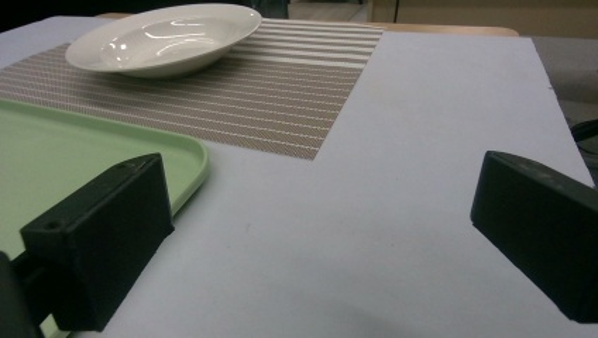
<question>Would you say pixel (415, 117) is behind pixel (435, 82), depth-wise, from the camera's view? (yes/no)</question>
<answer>no</answer>
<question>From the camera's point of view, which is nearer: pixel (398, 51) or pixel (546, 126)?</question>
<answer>pixel (546, 126)</answer>
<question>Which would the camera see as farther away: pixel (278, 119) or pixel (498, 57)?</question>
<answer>pixel (498, 57)</answer>
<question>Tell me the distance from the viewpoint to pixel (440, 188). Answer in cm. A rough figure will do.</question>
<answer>18 centimeters</answer>
